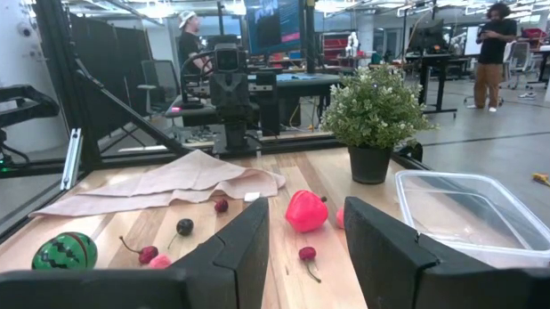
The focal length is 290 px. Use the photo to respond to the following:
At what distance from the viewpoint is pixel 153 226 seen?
1.505 feet

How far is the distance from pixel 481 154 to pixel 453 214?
9.680ft

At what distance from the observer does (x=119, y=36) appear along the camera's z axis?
307.0 centimetres

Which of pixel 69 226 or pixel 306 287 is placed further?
pixel 69 226

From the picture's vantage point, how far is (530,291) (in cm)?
3.5

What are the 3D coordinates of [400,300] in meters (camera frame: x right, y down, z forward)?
(0.029, 0.034, 0.066)

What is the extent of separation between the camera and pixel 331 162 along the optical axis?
677 millimetres

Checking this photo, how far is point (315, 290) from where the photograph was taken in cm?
31.4

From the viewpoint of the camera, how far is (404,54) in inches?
157.54

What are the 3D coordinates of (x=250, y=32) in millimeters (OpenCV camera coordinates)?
(-123, -613, 1455)

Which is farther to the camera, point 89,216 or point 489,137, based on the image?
point 489,137

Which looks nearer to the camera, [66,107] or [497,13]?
[66,107]

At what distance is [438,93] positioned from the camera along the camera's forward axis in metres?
4.12

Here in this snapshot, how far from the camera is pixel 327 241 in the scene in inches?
15.57

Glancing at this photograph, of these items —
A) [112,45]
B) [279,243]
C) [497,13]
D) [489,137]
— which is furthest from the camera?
[497,13]

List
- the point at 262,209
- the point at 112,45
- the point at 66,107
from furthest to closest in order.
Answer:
the point at 112,45
the point at 66,107
the point at 262,209

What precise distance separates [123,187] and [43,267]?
292 mm

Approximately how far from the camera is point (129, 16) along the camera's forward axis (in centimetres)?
392.9

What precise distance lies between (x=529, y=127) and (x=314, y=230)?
4.35m

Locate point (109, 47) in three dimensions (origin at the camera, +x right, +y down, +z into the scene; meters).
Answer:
(-1.626, -1.045, 2.830)

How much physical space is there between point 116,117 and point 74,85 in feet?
0.48

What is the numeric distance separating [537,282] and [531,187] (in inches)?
111.60

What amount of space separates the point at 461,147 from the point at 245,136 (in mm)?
2994
